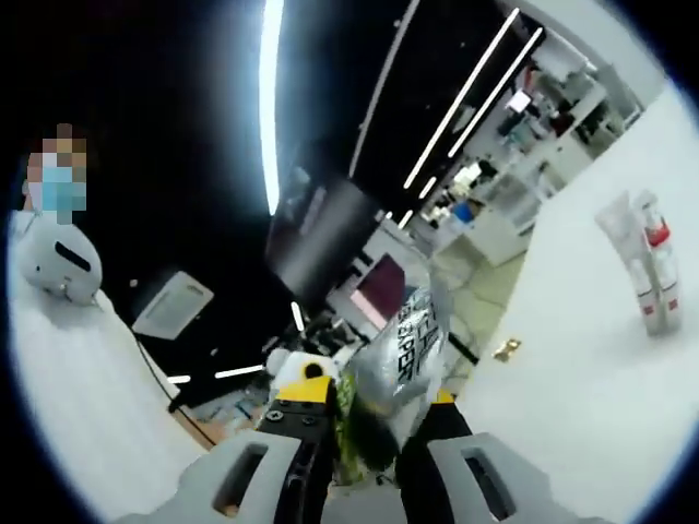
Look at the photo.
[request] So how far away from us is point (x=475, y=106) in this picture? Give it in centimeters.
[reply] 382.6cm
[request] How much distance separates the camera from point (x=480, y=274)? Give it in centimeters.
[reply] 316.9cm
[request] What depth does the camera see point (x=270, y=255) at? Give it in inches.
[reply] 37.9in
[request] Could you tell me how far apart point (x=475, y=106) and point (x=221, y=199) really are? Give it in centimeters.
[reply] 539.4cm
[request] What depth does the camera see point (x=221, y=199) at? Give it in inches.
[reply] 78.8in
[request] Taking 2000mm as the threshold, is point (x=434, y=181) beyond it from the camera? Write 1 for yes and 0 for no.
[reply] 1
